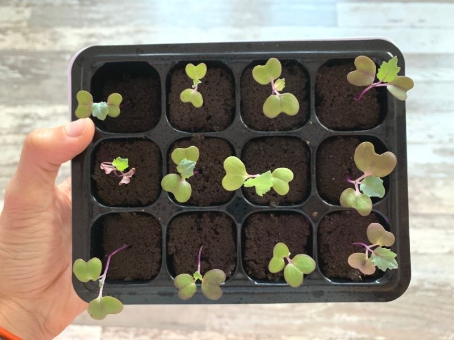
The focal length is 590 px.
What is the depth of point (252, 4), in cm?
43.5
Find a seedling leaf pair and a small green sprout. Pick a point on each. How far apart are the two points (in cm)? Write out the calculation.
Seedling leaf pair: pixel (255, 180), depth ≈ 29.6 cm
Small green sprout: pixel (95, 275), depth ≈ 30.8 cm
Offset in the image plane ≈ 9.6 cm
Depth offset = 30.8 − 29.6 = 1.2 cm
Straight-line distance = √(offset in the image plane² + depth offset²) = √(9.6² + 1.2²) = 9.7 cm
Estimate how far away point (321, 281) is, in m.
0.32
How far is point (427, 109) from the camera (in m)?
0.42
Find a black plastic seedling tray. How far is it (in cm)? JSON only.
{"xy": [237, 203], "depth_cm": 32.2}
